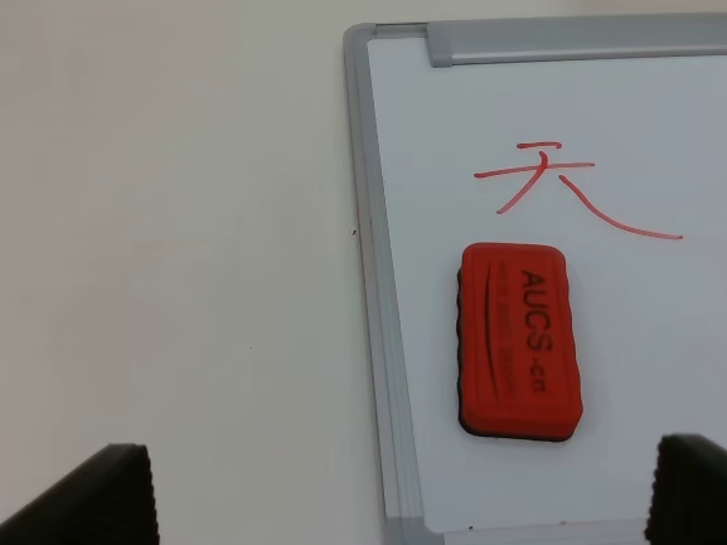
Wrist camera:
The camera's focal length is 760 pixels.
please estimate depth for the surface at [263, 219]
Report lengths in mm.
It's 475 millimeters away.
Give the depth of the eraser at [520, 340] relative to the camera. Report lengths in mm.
I'd estimate 395 millimeters.
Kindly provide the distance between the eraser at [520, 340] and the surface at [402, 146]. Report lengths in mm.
roughly 179 millimeters
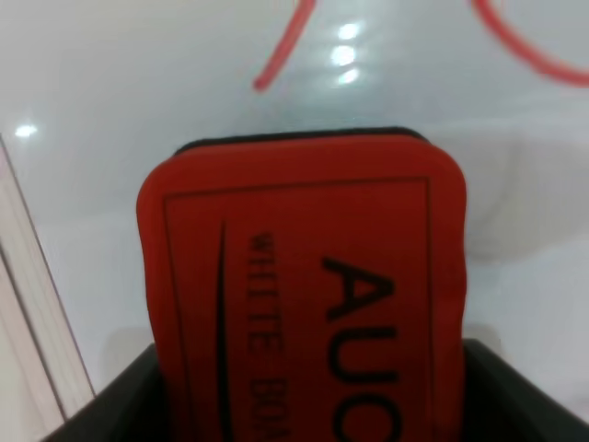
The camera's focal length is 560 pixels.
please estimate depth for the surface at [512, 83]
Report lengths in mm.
It's 132 millimeters away.
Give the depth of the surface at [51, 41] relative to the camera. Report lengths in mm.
I'd estimate 127 millimeters.
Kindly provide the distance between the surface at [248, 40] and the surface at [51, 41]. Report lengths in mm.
roughly 44 millimeters
